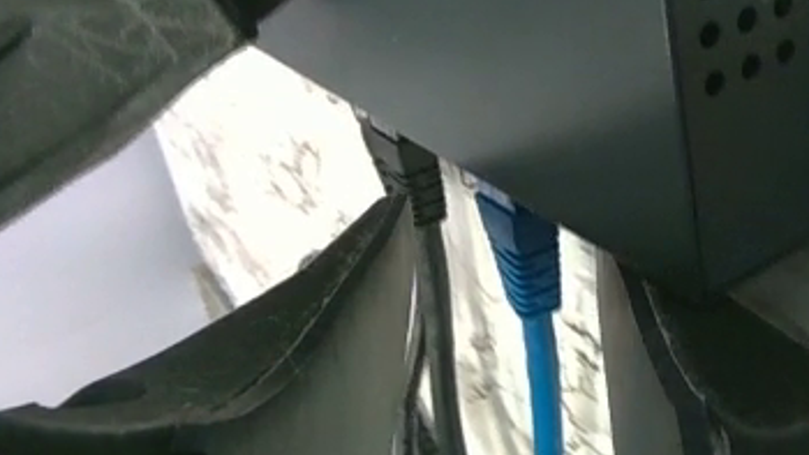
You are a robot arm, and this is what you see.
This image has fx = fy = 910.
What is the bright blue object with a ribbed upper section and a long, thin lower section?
It is a cable with a plug at its end.
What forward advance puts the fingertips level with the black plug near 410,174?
2.8 centimetres
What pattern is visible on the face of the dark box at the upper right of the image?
Rows of small round holes.
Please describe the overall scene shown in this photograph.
The photograph is a close view of a dark, box-shaped device with two cables, one blue and one dark, running down from its lower edge. Dark-edged gripper parts frame the view, and a pale surface with brownish markings is visible behind the cables.
